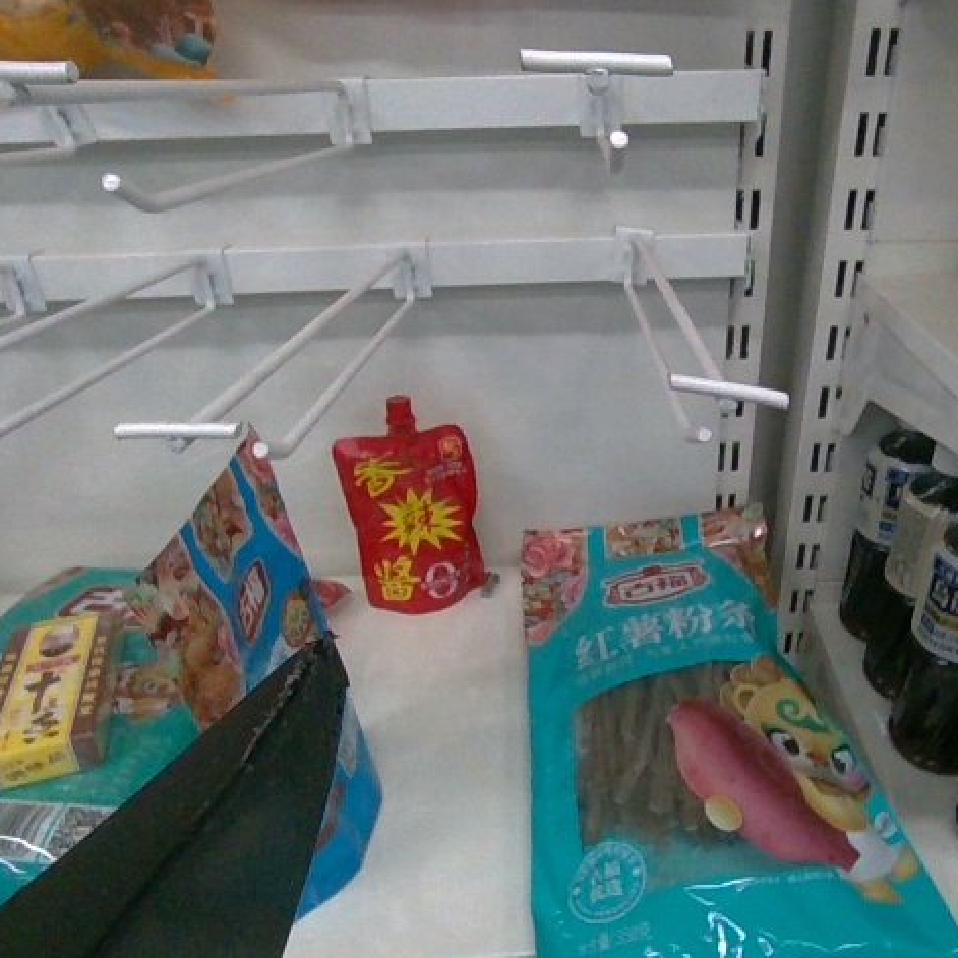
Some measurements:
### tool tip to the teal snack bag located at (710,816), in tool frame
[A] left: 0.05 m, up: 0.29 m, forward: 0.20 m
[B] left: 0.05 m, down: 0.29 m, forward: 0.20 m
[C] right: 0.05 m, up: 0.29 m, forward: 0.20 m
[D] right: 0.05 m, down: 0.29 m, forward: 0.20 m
[D] right: 0.05 m, down: 0.29 m, forward: 0.20 m

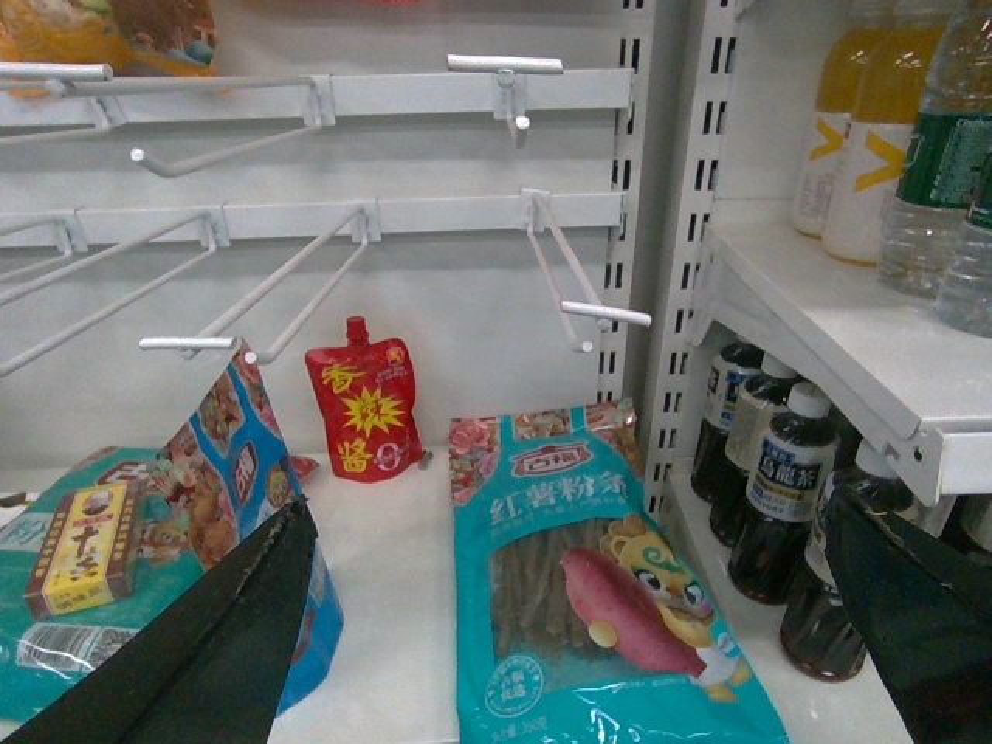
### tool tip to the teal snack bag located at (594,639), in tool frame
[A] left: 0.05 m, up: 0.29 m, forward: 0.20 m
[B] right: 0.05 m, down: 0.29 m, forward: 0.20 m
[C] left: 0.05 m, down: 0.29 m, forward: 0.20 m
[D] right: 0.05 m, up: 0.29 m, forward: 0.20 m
[B] right: 0.05 m, down: 0.29 m, forward: 0.20 m

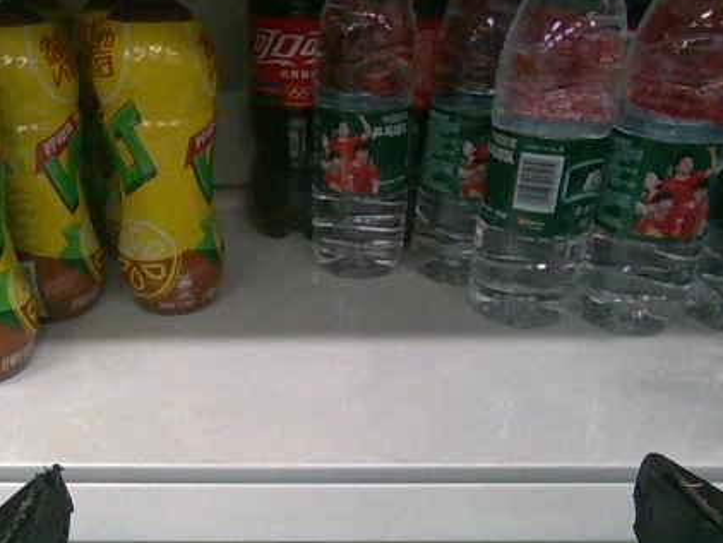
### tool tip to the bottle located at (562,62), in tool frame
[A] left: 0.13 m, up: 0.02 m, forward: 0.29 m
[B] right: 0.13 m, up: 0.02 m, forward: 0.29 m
[B] right: 0.13 m, up: 0.02 m, forward: 0.29 m

